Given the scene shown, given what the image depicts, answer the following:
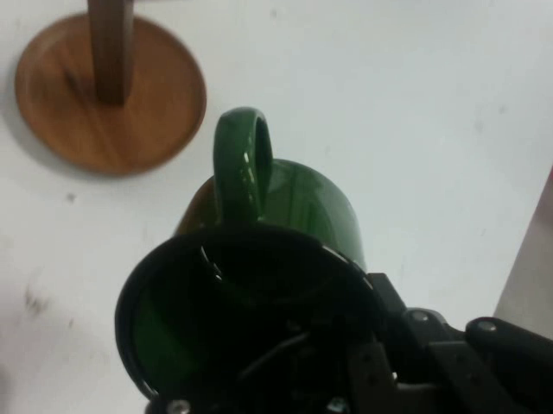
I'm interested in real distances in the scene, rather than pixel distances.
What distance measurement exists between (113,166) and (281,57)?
0.646 feet

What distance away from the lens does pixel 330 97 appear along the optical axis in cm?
51.3

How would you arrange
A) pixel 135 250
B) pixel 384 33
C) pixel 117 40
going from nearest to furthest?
1. pixel 117 40
2. pixel 135 250
3. pixel 384 33

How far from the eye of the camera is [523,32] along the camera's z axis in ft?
2.029

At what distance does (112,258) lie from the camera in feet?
1.340

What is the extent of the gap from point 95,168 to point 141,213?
0.050 m

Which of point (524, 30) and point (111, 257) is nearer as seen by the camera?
point (111, 257)

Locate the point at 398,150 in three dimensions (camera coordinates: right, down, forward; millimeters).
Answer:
(120, -56, 518)

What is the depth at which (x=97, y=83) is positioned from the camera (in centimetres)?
41.5

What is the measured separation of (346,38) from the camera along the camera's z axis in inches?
21.31

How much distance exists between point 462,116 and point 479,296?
0.623ft

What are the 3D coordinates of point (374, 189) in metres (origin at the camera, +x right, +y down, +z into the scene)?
(0.092, -0.016, 0.495)

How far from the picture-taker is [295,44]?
0.520 meters

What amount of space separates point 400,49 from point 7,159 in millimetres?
392

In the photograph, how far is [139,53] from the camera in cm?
46.2

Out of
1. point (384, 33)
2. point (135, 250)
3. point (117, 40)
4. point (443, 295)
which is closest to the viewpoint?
point (117, 40)

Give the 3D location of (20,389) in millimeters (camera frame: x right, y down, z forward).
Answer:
(-178, 127, 365)

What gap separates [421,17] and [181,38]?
0.884ft

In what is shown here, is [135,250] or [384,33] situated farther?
[384,33]

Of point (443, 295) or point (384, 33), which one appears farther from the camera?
point (384, 33)

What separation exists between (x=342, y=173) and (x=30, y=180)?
266mm

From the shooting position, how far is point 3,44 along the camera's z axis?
43.4 centimetres

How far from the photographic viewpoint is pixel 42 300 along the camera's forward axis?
38.6 centimetres
